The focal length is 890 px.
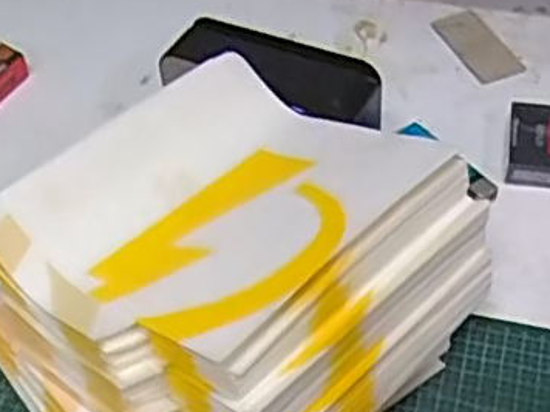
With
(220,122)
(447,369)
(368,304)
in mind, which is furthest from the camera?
(220,122)

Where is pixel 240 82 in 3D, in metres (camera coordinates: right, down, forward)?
(-0.021, -0.075, 0.543)

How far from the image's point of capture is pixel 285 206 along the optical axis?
1.469 feet

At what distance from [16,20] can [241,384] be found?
485 mm

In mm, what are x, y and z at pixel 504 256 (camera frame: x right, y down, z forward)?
(137, 30, 524)

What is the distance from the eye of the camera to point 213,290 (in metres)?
0.405

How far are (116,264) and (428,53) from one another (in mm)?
338

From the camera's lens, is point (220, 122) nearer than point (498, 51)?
Yes

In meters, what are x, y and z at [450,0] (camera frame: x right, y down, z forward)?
(0.143, -0.167, 0.730)

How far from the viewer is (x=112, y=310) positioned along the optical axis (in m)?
0.418

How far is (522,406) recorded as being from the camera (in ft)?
1.502

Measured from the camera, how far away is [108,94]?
0.668 metres

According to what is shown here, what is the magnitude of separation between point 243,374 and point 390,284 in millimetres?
96

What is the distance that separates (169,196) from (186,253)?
61 millimetres

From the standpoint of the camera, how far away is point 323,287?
15.45 inches

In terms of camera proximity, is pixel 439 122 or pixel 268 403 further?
pixel 439 122

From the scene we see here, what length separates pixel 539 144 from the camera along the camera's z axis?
577 mm

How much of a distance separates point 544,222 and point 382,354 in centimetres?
18.2

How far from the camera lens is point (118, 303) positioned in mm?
422

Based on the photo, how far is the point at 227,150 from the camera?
516 mm

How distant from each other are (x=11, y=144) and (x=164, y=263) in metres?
0.251

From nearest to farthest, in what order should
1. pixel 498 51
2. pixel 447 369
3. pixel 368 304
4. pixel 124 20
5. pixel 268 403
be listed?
pixel 268 403, pixel 368 304, pixel 447 369, pixel 498 51, pixel 124 20
